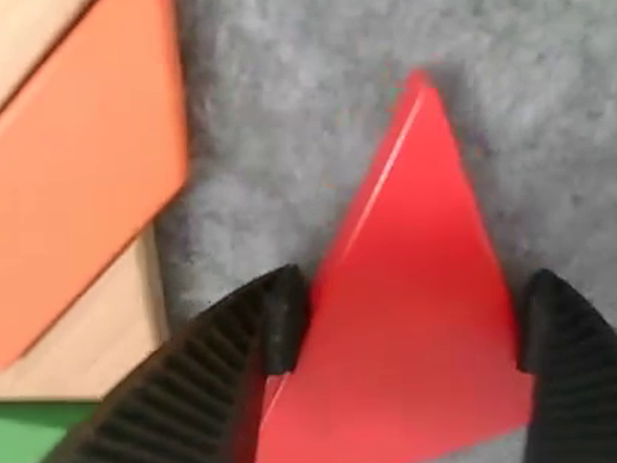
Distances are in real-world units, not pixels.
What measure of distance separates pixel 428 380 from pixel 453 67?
0.179ft

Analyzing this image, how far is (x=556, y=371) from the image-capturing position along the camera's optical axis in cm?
9.8

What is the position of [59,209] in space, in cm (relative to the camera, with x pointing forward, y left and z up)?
(10.5, 3.7, 0.3)

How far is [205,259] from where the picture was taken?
4.65 inches

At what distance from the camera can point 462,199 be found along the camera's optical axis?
0.331ft

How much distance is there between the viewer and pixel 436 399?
12.2 centimetres

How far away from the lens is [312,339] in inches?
4.56

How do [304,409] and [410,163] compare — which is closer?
[410,163]

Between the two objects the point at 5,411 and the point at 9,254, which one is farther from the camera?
the point at 5,411

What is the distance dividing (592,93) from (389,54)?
0.032 m

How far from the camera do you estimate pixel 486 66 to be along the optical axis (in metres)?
0.099

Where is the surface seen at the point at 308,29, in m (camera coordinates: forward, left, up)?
(0.098, 0.000, 0.030)

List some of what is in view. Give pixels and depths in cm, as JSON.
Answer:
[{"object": "red triangle", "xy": [402, 200], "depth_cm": 10.1}]

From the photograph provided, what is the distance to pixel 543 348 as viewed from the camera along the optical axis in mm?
103

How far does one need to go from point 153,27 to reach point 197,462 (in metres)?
0.056

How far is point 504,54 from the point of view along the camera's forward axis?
98 mm

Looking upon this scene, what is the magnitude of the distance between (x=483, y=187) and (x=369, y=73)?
0.088 ft
